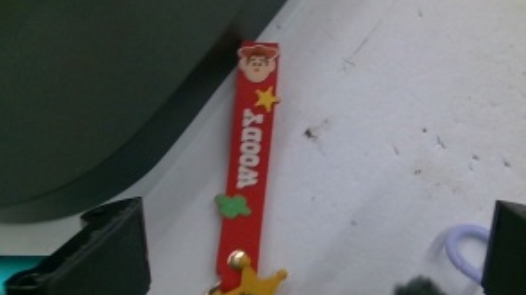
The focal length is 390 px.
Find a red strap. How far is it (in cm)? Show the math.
Position in the image: (242, 201)
Endpoints: (230, 287), (260, 43)
Apparent size = sqrt((260 - 230)**2 + (287 - 43)**2) = 246 px
Actual size ~ 10.3 cm
Depth = focal length * actual size / apparent size = 390 * 10.3 / 246 = 16.3 cm
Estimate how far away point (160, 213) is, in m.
0.16
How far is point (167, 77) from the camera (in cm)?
17.8
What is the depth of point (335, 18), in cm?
19.0
